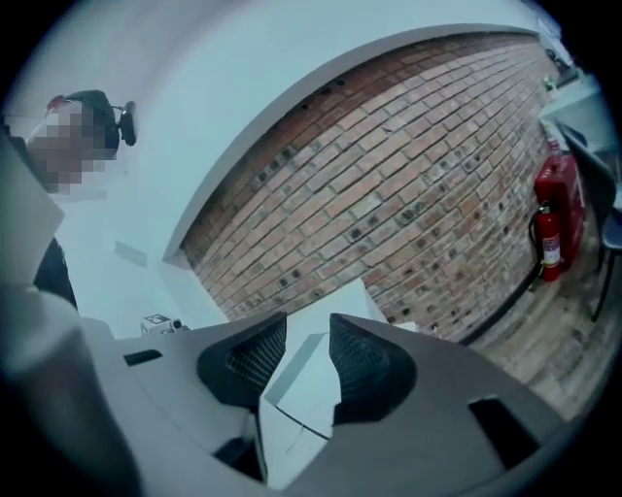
Seen from the camera, which is farther off, point (239,324) or point (352,258)?
Point (352,258).

From the camera, how far is point (305,348), in inches?
13.8 in.

Does point (387,166) sit beyond the 30 in mark from the camera?
No.

Measure how much further back point (252,197) is relative to point (279,374). [inches]
11.4 in.

distance camera point (192,253)
[inches]
30.1 in.

